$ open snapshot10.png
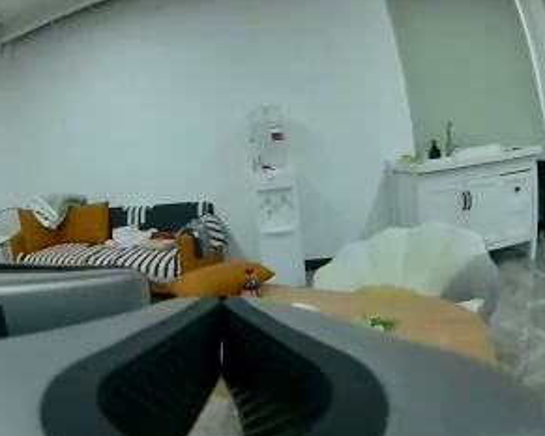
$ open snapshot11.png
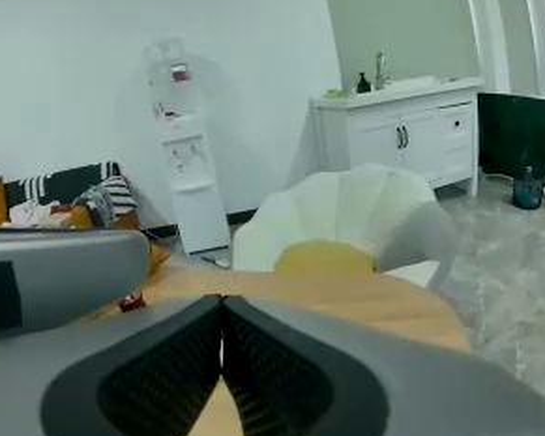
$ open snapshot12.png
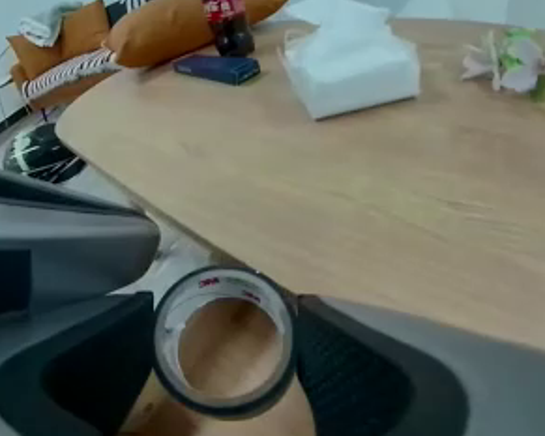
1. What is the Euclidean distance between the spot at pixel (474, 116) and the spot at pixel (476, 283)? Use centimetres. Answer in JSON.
{"estimate_cm": 14}
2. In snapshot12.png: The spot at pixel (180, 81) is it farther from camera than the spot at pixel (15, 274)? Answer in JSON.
{"estimate": true}
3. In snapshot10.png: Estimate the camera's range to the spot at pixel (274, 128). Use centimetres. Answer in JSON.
{"estimate_cm": 184}
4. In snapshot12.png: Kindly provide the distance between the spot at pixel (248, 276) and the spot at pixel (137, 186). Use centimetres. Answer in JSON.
{"estimate_cm": 15}
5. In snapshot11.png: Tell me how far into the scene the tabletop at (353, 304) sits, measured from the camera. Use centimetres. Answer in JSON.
{"estimate_cm": 59}
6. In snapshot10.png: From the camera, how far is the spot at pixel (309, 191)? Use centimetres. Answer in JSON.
{"estimate_cm": 217}
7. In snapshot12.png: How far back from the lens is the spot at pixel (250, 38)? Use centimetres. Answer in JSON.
{"estimate_cm": 36}
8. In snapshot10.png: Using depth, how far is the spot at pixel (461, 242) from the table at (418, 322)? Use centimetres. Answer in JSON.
{"estimate_cm": 74}
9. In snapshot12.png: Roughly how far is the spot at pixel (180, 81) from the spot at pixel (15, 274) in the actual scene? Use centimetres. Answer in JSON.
{"estimate_cm": 38}
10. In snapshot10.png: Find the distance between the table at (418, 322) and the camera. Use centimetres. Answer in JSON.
{"estimate_cm": 77}
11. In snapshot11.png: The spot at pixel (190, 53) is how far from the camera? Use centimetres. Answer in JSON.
{"estimate_cm": 151}
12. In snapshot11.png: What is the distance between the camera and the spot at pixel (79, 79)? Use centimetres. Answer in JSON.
{"estimate_cm": 142}
